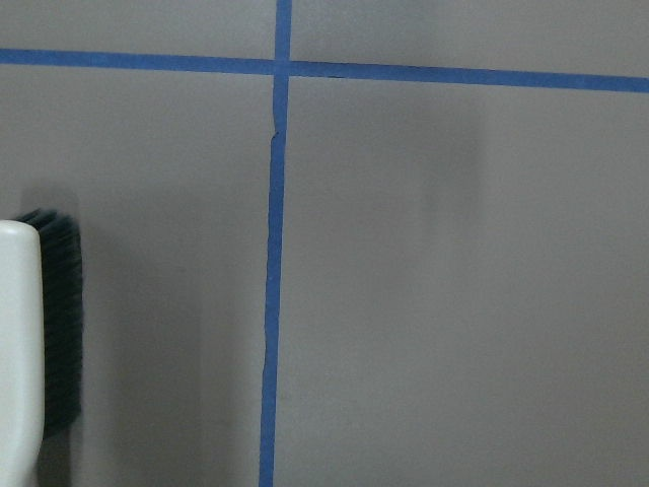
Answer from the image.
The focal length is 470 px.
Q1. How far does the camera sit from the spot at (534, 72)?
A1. 12.4 inches.

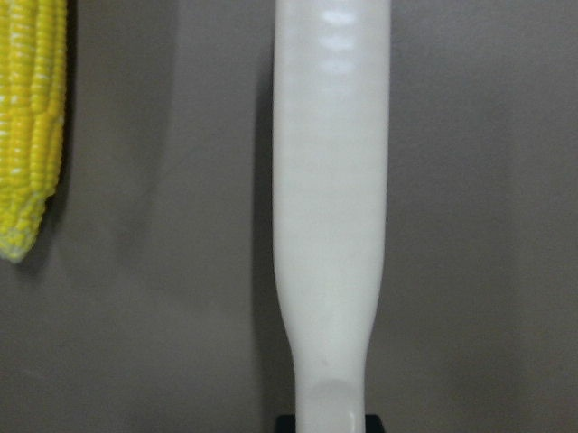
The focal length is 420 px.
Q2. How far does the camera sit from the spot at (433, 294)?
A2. 8.3 inches.

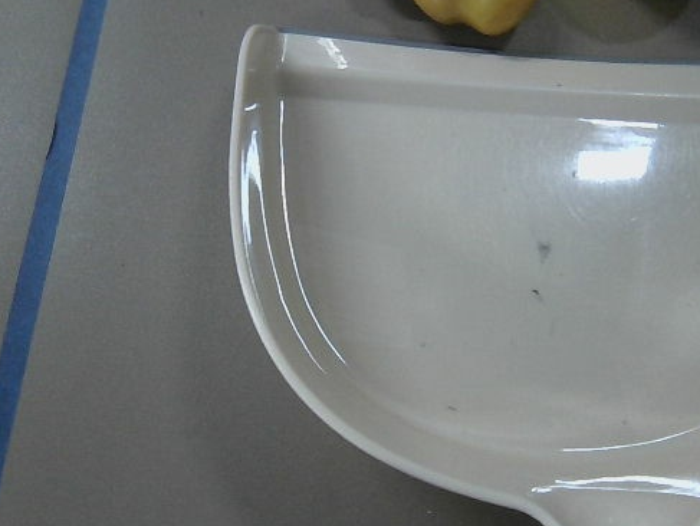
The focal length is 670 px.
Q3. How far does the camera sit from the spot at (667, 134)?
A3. 9.9 inches.

